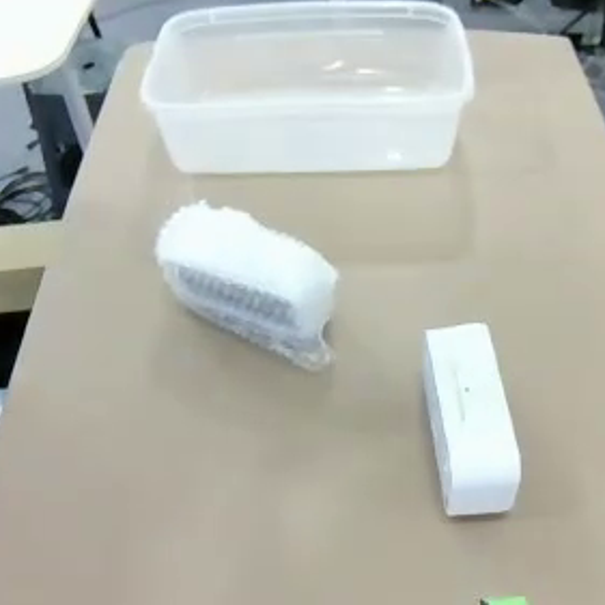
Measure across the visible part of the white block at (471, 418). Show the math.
Real size ≈ 13.7 cm
Endpoints: (456, 328), (487, 513)
Size in pixels = √((487 − 456)² + (513 − 328)²) = 188 px
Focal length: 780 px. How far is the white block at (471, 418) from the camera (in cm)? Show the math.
Distance = focal length × real size ÷ size in pixels = 780 × 13.7 ÷ 188 = 56.8 cm
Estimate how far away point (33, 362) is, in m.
0.68
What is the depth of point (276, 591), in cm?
54.0
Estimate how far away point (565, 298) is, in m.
0.66
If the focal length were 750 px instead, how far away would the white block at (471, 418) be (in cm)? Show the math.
Distance = focal length × real size ÷ size in pixels = 750 × 13.7 ÷ 188 = 54.7 cm
